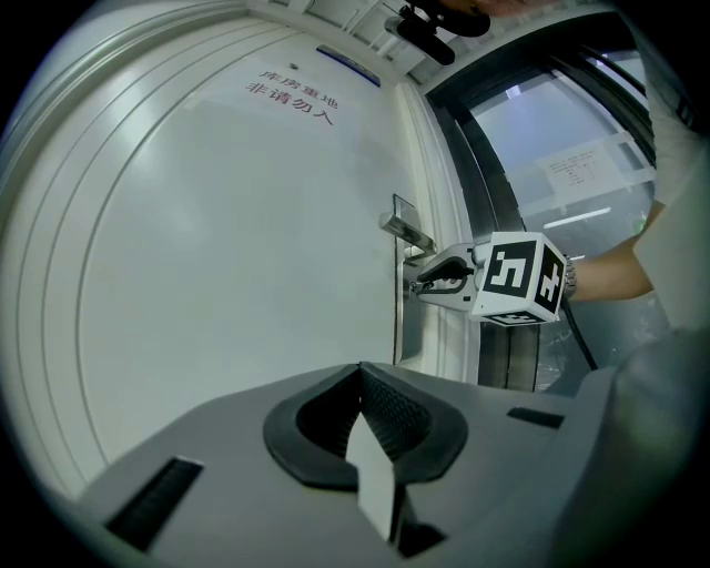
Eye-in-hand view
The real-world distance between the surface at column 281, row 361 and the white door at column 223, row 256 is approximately 12.9 cm.
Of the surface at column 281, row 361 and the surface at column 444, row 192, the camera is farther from the surface at column 444, row 192.
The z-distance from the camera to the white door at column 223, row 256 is 14.8 cm.
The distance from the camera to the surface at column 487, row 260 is 15.0 cm.
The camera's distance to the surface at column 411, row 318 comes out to 28.8 cm.
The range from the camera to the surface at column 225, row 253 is 15.0 cm.
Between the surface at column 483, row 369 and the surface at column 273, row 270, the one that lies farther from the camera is the surface at column 483, row 369.
